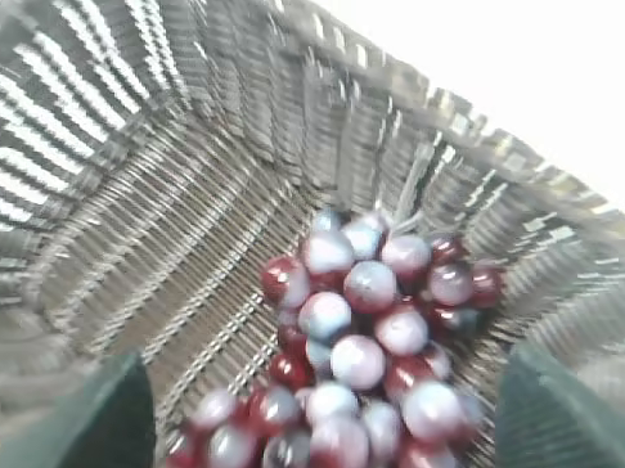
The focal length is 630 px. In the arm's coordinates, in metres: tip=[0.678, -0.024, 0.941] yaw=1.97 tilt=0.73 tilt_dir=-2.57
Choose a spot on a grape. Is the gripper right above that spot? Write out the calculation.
Grape: at (344, 396)
Going straight down, the gripper lands at: (363, 425)
Error right in the image ≈ -0.007 m
Error up in the image ≈ 0.009 m
Image right, in the arm's axes = (cos(yaw), sin(yaw)) = (cos(1.97), sin(1.97)) = (-0.389, 0.921)
Image up, in the arm's axes = (-sin(yaw), cos(yaw)) = (-0.921, -0.389)
Move = error right · image right + error up · image up = -0.007 · (-0.389, 0.921) + 0.009 · (-0.921, -0.389) = (-0.006, -0.010) m
New position = tip + move = (0.678, -0.024) + (-0.006, -0.010) = (0.672, -0.034) m
Length of the move = √((-0.006)² + (-0.010)²) = 0.012 m
Lined up (within 0.02 m)? 0.012 < 0.02, so yes
